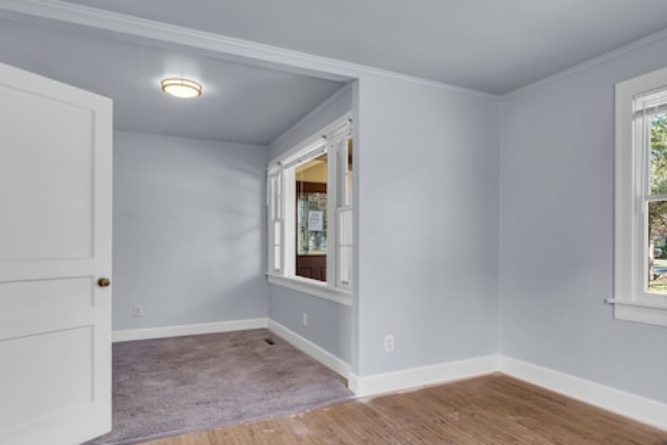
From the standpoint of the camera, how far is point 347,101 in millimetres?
3686

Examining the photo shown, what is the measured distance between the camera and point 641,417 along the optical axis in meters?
2.61

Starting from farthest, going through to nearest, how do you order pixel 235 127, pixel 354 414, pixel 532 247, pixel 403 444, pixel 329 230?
pixel 235 127 → pixel 329 230 → pixel 532 247 → pixel 354 414 → pixel 403 444

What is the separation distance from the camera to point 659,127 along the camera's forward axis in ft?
8.92

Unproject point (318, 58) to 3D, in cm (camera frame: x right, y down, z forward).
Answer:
(-10, -117, 319)

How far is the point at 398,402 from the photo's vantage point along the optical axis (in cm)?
309

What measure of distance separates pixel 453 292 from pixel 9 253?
3015 millimetres

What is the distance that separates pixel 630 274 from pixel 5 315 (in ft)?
12.1

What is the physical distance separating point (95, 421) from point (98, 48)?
96.8 inches

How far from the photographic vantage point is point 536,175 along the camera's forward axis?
3505 mm

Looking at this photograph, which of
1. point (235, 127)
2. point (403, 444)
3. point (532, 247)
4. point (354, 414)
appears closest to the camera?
point (403, 444)

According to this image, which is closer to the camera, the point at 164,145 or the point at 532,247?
the point at 532,247

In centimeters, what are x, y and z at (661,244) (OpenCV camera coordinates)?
(216, 15, 268)

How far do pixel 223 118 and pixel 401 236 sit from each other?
2493 mm

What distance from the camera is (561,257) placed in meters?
3.26

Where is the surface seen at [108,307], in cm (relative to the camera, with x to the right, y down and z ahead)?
(-135, 52, 270)

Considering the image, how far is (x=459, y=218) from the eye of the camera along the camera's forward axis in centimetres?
370

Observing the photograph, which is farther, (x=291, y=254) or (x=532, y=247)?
(x=291, y=254)

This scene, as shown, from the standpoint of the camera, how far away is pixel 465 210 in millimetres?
3730

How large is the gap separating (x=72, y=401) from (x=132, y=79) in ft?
8.25

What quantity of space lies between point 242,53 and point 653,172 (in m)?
2.84

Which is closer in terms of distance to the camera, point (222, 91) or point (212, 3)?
point (212, 3)

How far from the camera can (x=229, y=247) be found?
585 cm
